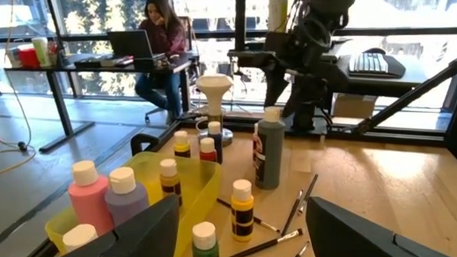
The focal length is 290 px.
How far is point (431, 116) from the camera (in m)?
2.872
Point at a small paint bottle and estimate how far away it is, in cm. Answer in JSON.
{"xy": [204, 247], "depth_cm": 33.6}
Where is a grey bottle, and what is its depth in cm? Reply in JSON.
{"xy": [270, 125], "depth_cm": 51.9}
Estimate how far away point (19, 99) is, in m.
4.001
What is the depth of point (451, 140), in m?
0.689
